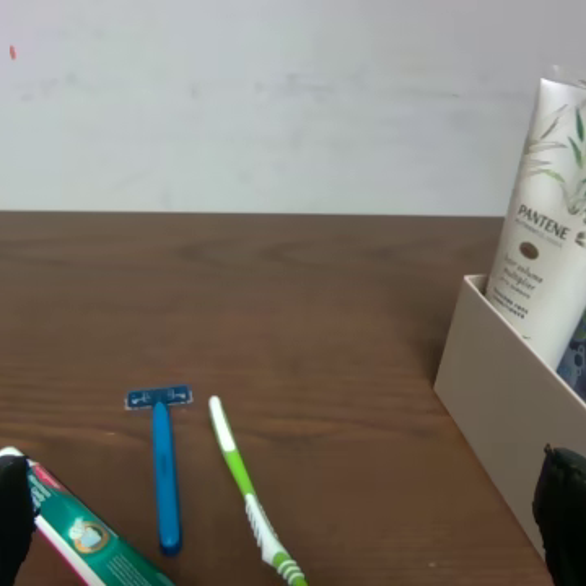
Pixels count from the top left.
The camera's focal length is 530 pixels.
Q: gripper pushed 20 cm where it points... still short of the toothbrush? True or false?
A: False
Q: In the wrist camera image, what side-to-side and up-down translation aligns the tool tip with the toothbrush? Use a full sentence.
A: Lining the jaws up with the toothbrush requires a translation of 0.1 cm right and 14.7 cm down.
